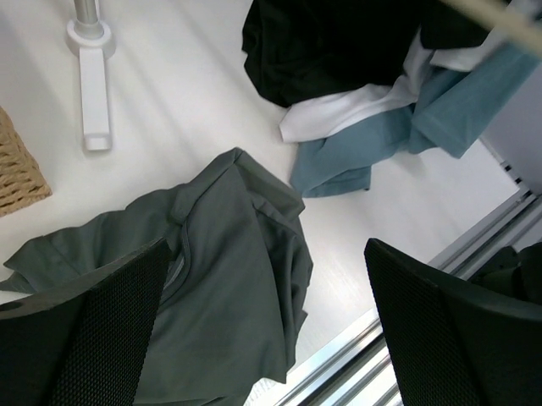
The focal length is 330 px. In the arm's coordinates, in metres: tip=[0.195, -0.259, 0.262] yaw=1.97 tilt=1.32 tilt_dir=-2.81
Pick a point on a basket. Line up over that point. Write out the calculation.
Basket: at (23, 185)
Spot straight below the gripper: (215, 307)
Gap right in the picture ~ -0.203 m
Gap up in the picture ~ 0.111 m
Picture right, in the arm's axes = (cos(yaw), sin(yaw)) = (cos(1.97), sin(1.97)) = (-0.389, 0.921)
Picture up, in the arm's axes = (-sin(yaw), cos(yaw)) = (-0.921, -0.389)
Move = gap right * picture right + gap up * picture up = -0.203 * (-0.389, 0.921) + 0.111 * (-0.921, -0.389) = (-0.023, -0.230) m
Goal = tip + move = (0.195, -0.259) + (-0.023, -0.230) = (0.172, -0.489) m
Distance to move = sqrt((-0.023)**2 + (-0.230)**2) = 0.231 m
Lined up to begin with (within 0.02 m)? 0.231 >= 0.02, so no
